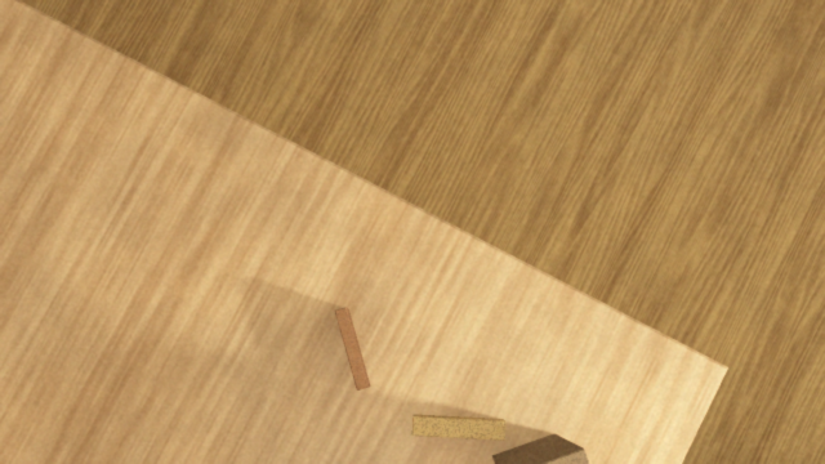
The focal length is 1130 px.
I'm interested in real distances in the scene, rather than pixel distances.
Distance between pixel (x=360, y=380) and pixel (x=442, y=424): 0.062 metres
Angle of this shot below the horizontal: 84 deg
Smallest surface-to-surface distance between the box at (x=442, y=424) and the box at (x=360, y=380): 0.035 metres
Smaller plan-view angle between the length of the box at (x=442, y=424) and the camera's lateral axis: 3 deg
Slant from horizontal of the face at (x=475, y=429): 0 deg
